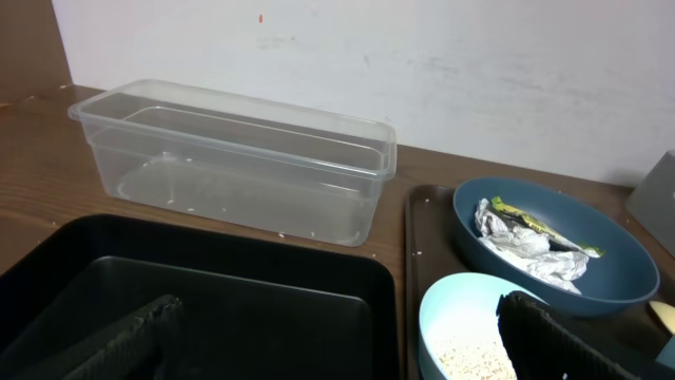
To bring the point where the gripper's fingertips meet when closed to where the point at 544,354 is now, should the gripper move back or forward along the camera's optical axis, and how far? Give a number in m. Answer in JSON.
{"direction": "back", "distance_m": 0.019}

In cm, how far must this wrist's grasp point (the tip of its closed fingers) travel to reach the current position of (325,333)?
19.4

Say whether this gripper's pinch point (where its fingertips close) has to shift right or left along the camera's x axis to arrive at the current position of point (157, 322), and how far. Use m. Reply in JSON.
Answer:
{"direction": "left", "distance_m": 0.043}

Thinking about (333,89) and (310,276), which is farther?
(333,89)

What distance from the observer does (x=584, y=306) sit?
0.951 feet

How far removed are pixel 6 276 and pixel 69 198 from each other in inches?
6.30

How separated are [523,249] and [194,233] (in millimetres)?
319

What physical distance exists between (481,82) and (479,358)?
43.3cm

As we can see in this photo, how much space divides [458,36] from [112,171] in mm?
496

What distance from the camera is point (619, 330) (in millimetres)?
321

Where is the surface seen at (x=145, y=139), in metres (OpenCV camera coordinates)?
(-0.184, -0.048, 0.322)

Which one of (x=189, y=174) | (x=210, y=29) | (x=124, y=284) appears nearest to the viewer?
(x=124, y=284)

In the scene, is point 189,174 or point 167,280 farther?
point 189,174

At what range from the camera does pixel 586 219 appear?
1.340 feet

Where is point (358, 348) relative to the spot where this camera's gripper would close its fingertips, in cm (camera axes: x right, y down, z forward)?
(1.5, 8.9, 17.0)

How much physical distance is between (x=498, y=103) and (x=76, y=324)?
1.971ft

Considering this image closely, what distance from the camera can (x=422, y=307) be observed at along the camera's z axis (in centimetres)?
24.4

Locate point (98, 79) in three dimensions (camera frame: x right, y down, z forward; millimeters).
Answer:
(-439, -201, 616)

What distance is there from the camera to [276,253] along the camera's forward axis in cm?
29.6

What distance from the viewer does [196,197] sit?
0.359m

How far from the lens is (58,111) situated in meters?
0.528

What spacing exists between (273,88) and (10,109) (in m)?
0.395

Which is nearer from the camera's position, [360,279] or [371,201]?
[360,279]

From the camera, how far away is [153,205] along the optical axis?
0.374 m

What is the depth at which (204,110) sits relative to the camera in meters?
0.436

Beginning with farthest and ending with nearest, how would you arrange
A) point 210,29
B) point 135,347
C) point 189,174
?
1. point 210,29
2. point 189,174
3. point 135,347

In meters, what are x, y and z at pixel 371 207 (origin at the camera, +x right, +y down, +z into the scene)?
(0.031, 0.016, 0.336)
